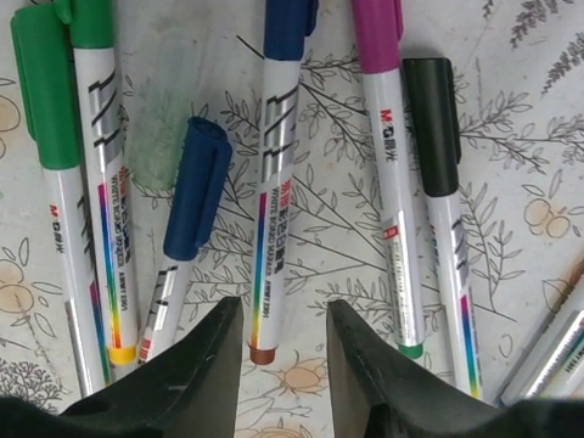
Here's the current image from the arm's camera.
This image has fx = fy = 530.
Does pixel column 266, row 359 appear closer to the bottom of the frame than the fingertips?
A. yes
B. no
A. yes
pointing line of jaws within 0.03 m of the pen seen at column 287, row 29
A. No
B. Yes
A. No
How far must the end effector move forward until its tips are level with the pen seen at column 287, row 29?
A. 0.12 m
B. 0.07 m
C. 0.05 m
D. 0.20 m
C. 0.05 m
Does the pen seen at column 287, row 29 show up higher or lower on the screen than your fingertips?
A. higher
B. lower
A. higher
